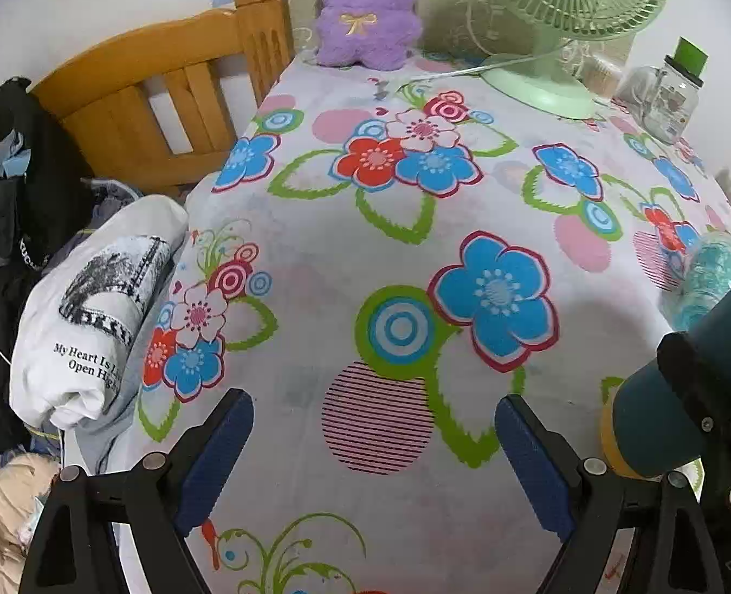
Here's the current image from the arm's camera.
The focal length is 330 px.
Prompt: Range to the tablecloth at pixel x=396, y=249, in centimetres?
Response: Roughly 21.6 cm from the viewpoint.

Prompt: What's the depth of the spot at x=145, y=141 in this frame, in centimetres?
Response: Maybe 53.0 cm.

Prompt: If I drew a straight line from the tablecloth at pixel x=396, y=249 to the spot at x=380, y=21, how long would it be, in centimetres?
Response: Close to 32.0 cm.

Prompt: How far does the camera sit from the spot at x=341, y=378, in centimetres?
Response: 17.5 cm.

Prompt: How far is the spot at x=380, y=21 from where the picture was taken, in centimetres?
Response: The camera is 30.5 cm from the spot at x=380, y=21.

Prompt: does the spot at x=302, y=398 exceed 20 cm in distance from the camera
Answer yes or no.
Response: No

